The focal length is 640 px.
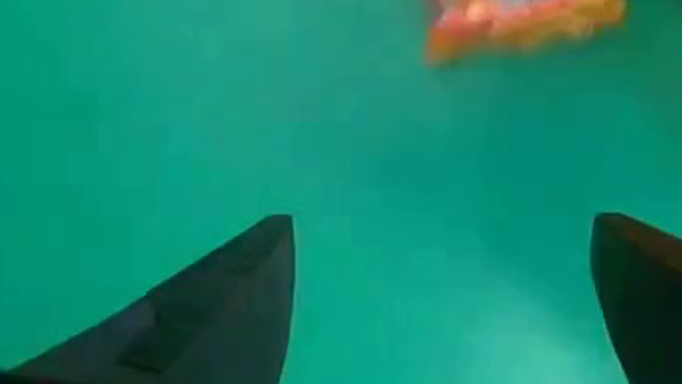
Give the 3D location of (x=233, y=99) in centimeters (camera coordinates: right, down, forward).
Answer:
(-4.2, -3.7, 25.6)

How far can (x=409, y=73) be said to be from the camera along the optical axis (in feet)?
0.785

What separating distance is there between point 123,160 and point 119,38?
0.164 ft

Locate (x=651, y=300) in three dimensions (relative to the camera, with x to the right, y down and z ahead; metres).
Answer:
(0.042, 0.015, 0.085)

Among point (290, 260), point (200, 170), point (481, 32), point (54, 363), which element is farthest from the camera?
point (200, 170)

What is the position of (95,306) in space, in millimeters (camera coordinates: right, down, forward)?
(-99, 46, 276)

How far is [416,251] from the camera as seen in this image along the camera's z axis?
244 millimetres

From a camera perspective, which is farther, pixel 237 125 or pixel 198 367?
pixel 237 125

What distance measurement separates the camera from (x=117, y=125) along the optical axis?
0.268 m

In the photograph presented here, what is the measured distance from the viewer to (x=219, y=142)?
0.258 metres

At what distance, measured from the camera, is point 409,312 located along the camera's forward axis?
24.7cm

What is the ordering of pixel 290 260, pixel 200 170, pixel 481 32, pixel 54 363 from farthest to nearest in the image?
pixel 200 170, pixel 481 32, pixel 290 260, pixel 54 363

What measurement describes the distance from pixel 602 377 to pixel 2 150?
0.843ft

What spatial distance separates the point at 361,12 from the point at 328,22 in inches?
0.54

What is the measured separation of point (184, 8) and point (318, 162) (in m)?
0.083

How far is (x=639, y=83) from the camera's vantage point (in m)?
0.220

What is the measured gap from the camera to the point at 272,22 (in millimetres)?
250

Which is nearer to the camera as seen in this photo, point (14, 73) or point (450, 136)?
point (450, 136)

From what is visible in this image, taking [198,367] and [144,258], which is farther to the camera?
[144,258]

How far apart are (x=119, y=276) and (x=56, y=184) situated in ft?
0.155

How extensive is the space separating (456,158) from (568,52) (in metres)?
0.057

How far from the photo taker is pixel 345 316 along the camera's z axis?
0.828 feet

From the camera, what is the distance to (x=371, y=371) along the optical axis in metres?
0.252
